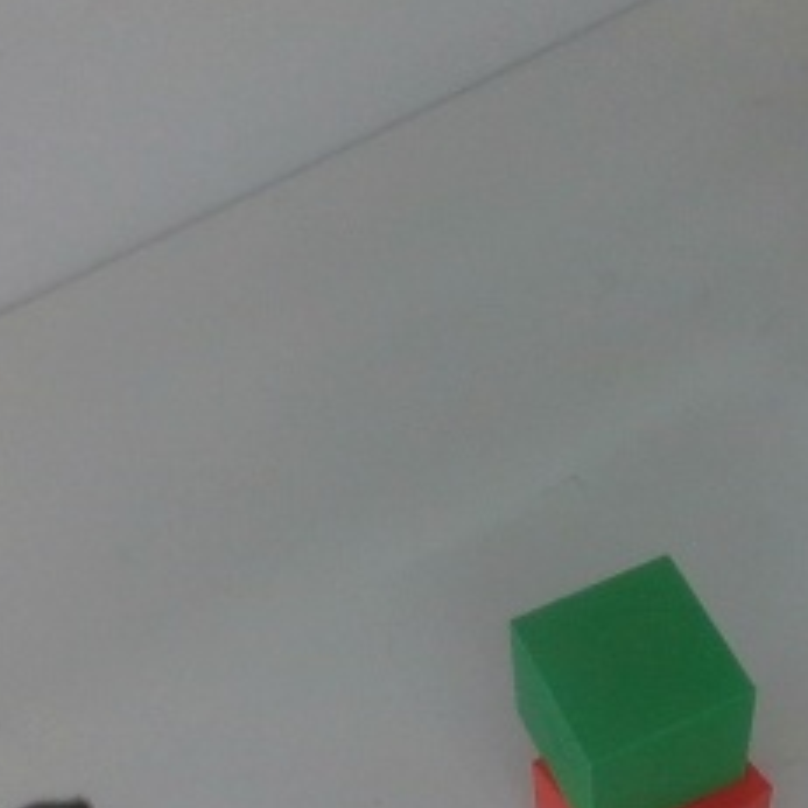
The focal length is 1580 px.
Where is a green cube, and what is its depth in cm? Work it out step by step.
Position in the image: (634, 690)
Edge pixels: (581, 591), (686, 801)
Span in the image = √((686 - 581)² + (801 - 591)²) = 235 px
Actual span ≈ 6.6 cm
Distance from the camera = focal length · actual span / span in the image = 1580 · 6.6 / 235 = 44.4 cm
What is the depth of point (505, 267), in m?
0.68
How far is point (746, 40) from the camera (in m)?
0.76
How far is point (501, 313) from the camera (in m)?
0.66
